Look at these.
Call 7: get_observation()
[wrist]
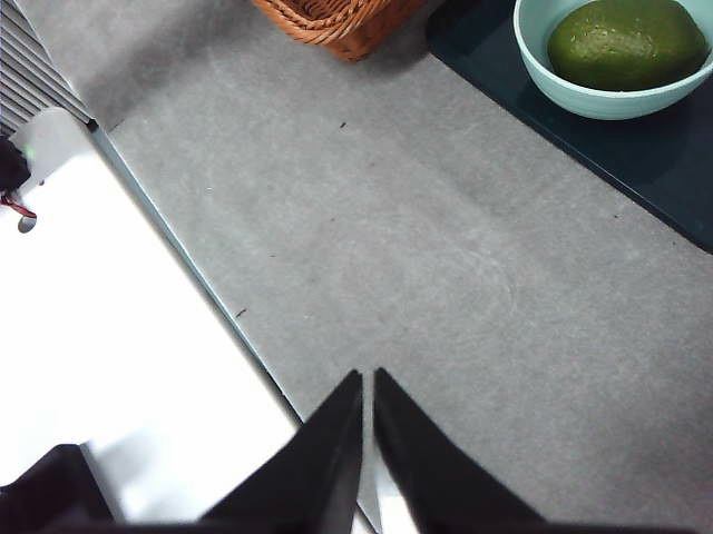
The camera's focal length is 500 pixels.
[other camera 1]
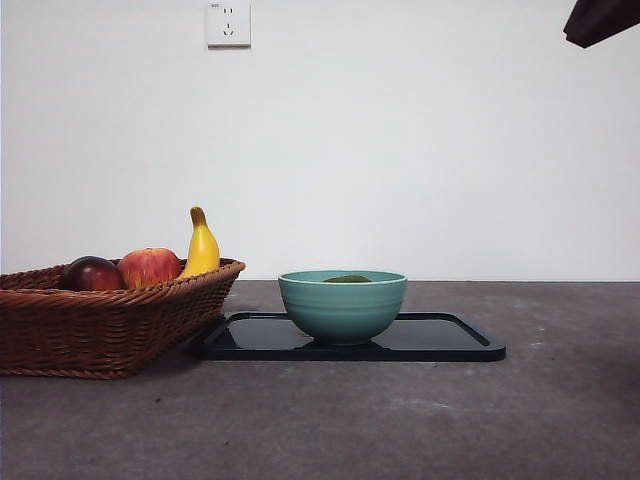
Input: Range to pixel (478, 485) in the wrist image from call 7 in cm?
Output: 7.3 cm
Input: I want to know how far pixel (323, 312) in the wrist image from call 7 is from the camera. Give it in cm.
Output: 33.3 cm
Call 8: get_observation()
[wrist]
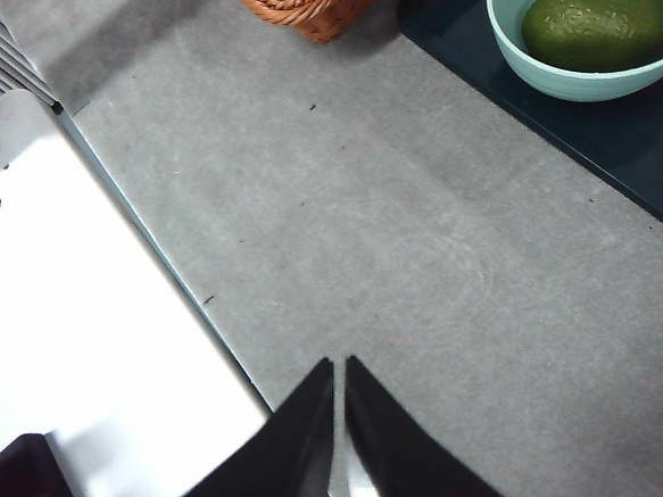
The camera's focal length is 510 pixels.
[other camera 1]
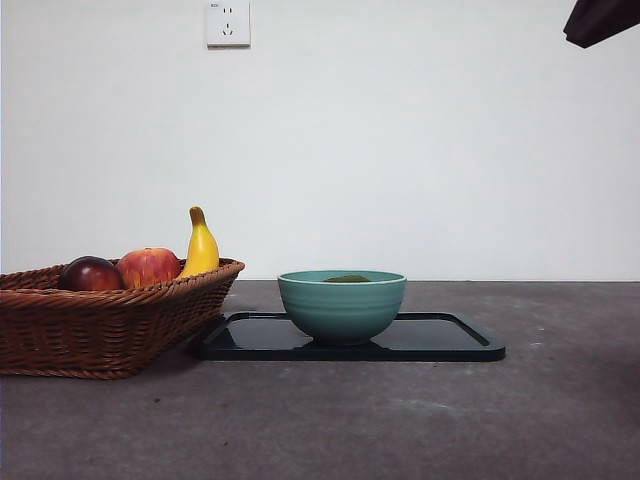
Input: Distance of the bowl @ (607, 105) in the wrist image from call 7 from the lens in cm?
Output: 27.5 cm
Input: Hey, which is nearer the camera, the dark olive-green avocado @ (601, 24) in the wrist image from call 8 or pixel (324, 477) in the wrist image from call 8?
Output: pixel (324, 477) in the wrist image from call 8
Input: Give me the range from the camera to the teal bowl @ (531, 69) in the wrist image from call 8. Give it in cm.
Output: 28.3 cm
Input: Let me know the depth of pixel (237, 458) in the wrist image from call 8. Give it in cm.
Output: 7.9 cm
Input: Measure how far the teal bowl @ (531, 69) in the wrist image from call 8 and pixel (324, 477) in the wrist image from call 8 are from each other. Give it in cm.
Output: 25.6 cm
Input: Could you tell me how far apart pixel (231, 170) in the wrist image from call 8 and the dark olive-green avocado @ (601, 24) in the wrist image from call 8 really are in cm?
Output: 25.1 cm
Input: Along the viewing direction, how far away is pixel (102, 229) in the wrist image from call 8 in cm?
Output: 39.4 cm
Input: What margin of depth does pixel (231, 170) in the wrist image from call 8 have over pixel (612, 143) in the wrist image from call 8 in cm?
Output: 7.4 cm
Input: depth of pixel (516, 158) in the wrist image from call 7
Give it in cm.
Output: 33.2 cm
